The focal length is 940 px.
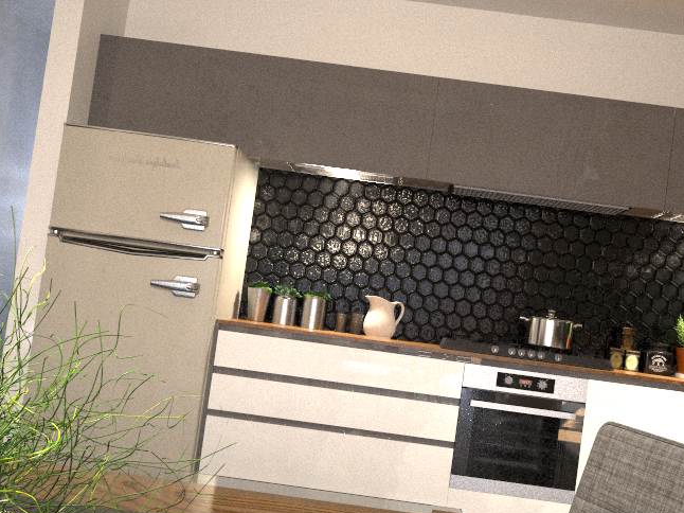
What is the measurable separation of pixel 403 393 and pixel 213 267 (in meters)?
1.07

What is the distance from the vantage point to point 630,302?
16.2 feet

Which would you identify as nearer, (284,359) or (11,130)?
(284,359)

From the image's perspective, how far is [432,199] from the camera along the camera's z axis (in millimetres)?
5049

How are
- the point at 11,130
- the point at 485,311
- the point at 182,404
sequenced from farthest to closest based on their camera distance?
1. the point at 11,130
2. the point at 485,311
3. the point at 182,404

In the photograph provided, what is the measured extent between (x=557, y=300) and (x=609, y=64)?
1315 mm

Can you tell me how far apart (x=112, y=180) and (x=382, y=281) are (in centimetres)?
150

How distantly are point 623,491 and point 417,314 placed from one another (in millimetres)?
3847

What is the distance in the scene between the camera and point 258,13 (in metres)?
5.19

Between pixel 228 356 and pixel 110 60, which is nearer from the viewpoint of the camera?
pixel 228 356

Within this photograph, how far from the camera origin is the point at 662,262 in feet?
16.2

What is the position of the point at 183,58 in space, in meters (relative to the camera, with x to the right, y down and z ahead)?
(-0.80, -1.00, 4.84)

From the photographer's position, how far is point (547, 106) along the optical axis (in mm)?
4698

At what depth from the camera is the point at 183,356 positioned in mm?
4388

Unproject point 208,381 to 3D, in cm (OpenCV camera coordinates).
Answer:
(-63, 59, 447)

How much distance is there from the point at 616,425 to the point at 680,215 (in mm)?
3713

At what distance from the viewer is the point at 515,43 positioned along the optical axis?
5.09 m

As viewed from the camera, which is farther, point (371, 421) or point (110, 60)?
point (110, 60)

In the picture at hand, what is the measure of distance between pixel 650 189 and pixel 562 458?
1.41m

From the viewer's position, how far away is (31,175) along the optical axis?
15.0ft

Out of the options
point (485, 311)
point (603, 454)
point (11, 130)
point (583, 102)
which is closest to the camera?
point (603, 454)

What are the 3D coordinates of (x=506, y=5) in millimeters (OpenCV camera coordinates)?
(878, -1335, 4984)

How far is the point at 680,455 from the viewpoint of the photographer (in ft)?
3.58
